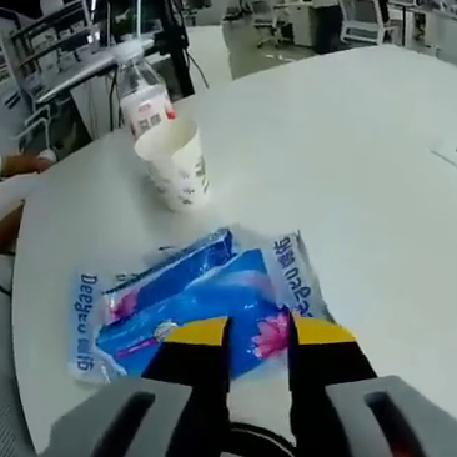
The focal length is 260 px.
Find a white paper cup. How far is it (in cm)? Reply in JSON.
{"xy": [180, 194], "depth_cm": 25.4}
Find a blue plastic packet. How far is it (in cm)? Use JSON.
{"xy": [237, 291], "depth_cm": 17.0}
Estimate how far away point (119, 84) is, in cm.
24.0
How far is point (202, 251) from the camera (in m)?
0.201
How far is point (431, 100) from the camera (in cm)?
41.0
